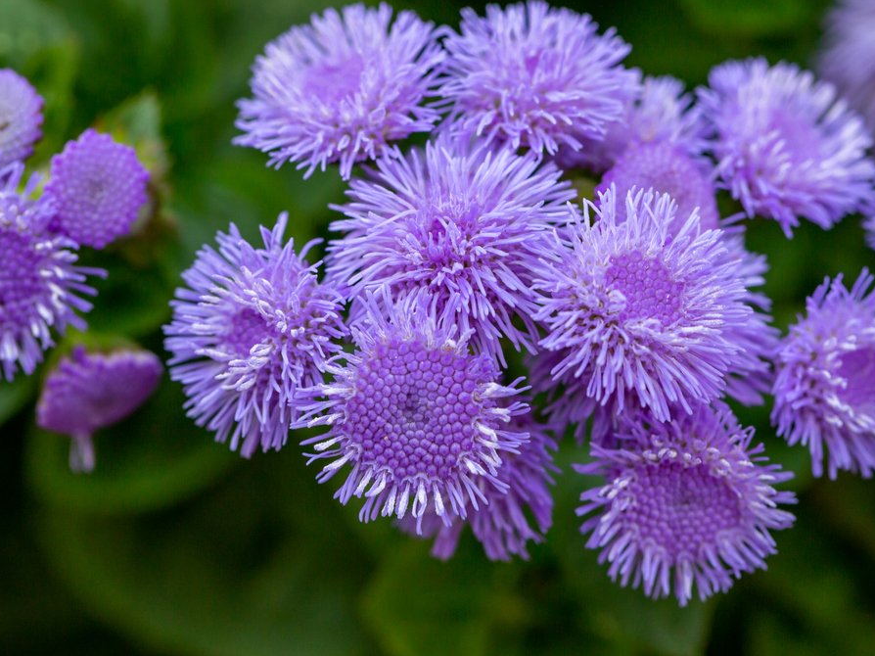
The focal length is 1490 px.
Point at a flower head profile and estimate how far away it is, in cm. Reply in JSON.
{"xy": [252, 337], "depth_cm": 8.4}
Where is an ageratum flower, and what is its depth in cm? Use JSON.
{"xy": [457, 235], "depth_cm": 8.1}
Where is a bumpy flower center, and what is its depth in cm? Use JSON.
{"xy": [416, 408], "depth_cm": 8.0}
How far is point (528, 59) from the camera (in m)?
0.088
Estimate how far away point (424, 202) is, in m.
0.083
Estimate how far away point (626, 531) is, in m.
0.085
